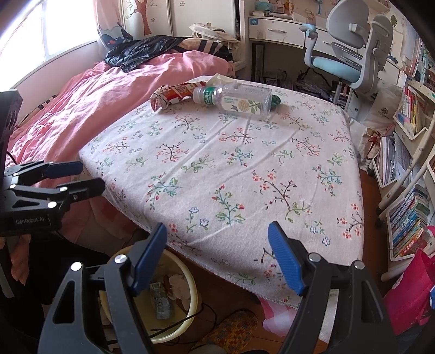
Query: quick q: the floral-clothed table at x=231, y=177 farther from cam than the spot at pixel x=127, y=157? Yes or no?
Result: no
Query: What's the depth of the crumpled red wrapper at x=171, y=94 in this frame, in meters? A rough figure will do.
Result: 0.33
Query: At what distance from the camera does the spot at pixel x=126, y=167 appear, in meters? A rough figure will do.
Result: 0.22
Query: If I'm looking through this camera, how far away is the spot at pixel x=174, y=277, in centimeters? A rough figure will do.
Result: 45
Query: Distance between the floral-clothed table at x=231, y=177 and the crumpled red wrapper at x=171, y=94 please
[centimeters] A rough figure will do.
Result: 26
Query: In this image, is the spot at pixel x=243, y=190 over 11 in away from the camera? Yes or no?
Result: no
